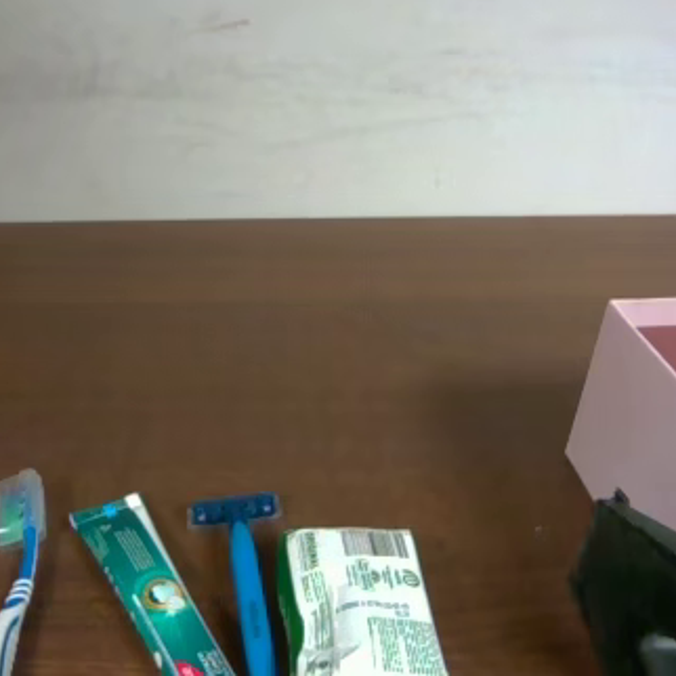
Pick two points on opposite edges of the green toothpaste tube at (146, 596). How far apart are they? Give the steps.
Real size ≈ 2.3 cm
Edge pixels: (126, 608), (179, 579)
Size in pixels = √((179 - 126)² + (608 - 579)²) = 60 px
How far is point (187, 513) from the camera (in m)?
0.325
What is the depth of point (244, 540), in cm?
28.7
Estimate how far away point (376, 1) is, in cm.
52.6
